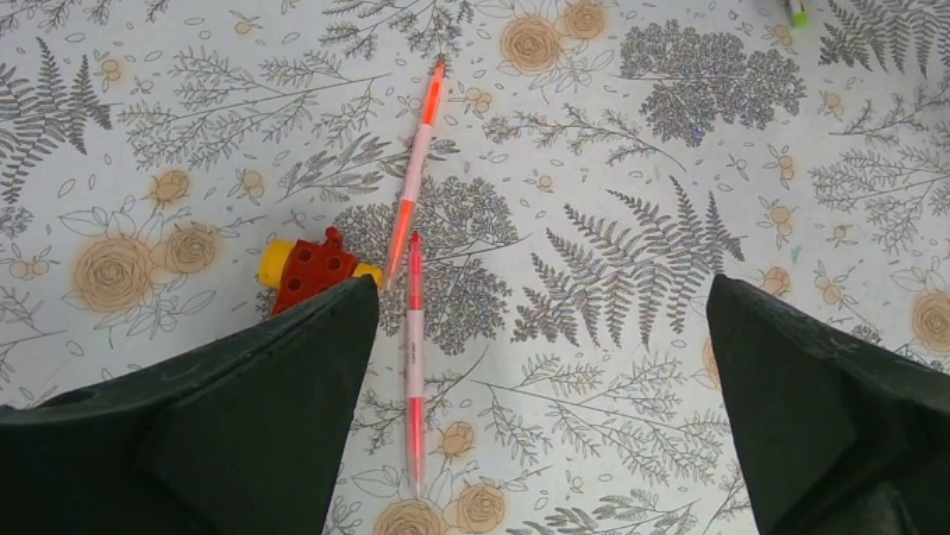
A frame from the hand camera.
distance left right from fingers to the pen @ <424, 137>?
Answer:
2.8 inches left
how far is the pen @ <424, 137> in front of gripper along the direction its pointing
Answer:
~7.4 inches
